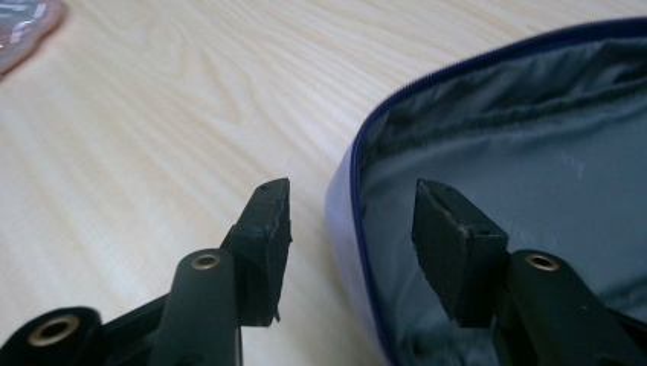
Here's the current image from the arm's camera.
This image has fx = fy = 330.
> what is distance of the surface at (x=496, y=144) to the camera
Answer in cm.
18.8
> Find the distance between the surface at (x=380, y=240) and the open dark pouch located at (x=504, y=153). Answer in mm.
89
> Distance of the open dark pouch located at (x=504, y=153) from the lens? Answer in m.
0.186
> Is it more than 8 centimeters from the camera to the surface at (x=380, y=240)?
Yes
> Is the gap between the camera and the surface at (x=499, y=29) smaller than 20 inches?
Yes
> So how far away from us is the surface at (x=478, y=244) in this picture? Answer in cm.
6.9
